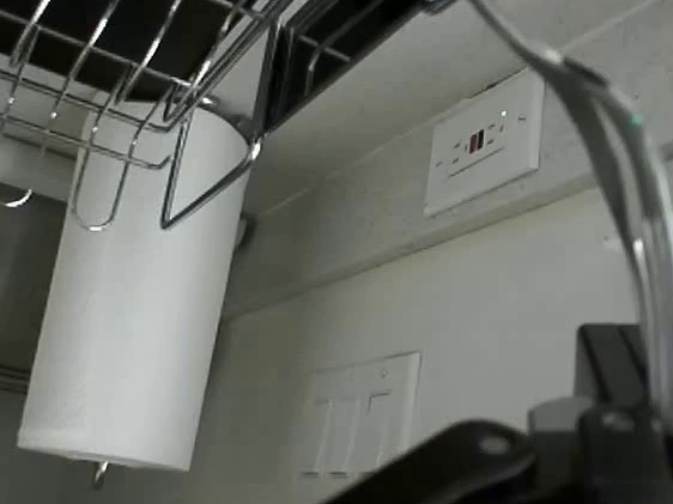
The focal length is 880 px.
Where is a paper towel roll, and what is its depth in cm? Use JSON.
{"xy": [151, 319], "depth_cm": 65.5}
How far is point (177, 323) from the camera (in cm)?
67.3
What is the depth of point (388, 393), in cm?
68.2
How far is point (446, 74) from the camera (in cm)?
64.9
